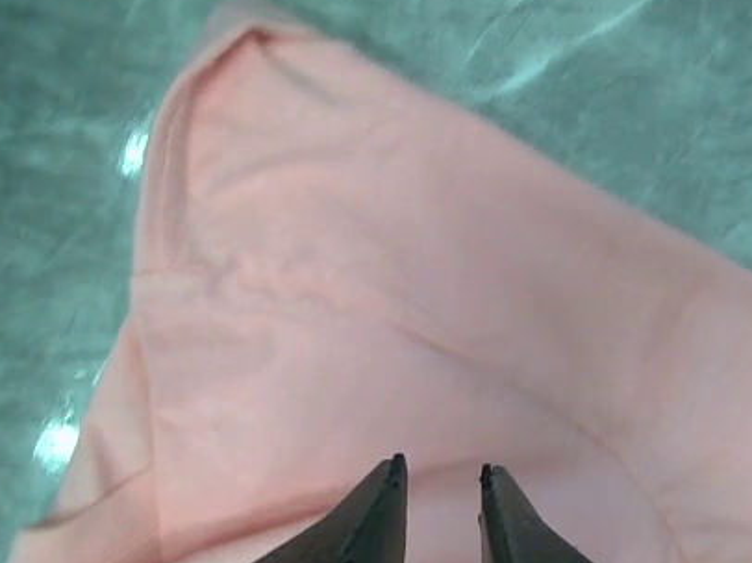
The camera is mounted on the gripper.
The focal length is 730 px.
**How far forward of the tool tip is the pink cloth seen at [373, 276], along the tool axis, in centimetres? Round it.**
Still 10 cm.

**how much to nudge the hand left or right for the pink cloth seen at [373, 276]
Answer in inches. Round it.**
1 in to the left.

